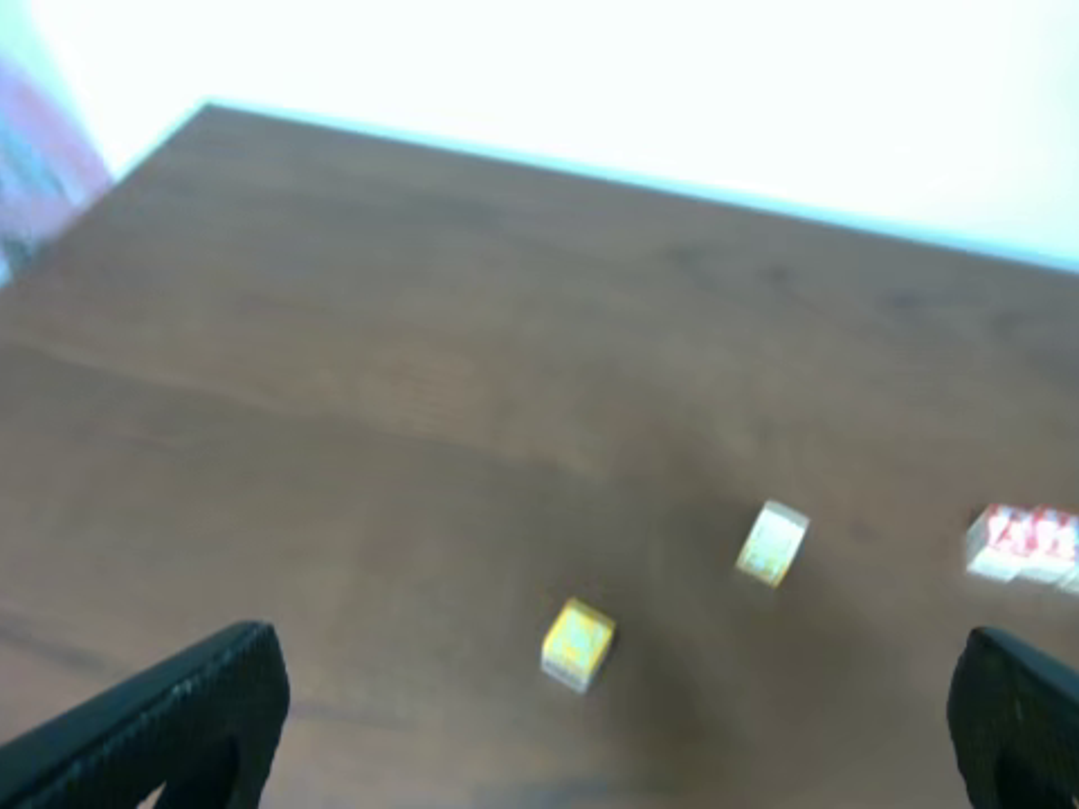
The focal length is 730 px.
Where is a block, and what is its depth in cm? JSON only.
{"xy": [578, 637], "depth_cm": 40.5}
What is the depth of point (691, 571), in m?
0.469
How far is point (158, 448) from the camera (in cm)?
49.1
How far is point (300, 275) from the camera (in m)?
0.606
